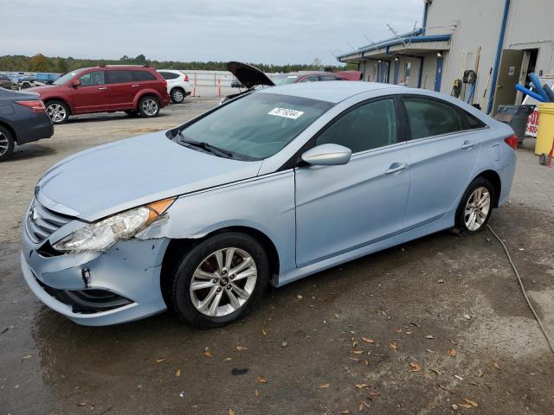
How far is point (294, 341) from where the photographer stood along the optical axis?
9.77 ft

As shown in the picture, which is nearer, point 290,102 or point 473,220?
point 290,102

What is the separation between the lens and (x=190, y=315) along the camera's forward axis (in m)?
2.91

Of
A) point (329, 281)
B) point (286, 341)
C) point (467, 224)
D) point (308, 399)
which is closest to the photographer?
point (308, 399)

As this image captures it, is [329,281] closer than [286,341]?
No

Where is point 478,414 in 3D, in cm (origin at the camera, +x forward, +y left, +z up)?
(238, -107, -111)

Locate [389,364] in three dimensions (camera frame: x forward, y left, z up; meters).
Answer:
(2.77, -0.70, -0.97)

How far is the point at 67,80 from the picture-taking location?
1404 centimetres

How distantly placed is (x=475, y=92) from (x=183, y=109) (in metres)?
11.7

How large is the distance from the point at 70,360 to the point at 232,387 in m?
1.05

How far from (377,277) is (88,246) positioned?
237 centimetres

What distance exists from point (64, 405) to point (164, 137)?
2.34 m

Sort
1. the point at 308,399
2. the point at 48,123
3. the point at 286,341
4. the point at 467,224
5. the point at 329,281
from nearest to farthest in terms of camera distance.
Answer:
the point at 308,399, the point at 286,341, the point at 329,281, the point at 467,224, the point at 48,123

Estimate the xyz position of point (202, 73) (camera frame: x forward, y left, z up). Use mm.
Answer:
(37344, 6190, 11258)

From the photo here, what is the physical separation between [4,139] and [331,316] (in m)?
7.69

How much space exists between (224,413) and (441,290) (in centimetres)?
214

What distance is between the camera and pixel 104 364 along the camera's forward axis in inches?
108

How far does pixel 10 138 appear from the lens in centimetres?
831

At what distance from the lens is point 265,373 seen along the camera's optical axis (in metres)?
2.68

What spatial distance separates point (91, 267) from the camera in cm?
257

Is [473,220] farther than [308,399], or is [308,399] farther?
[473,220]

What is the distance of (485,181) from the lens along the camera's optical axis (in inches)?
180

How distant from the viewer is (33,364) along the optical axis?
2725mm
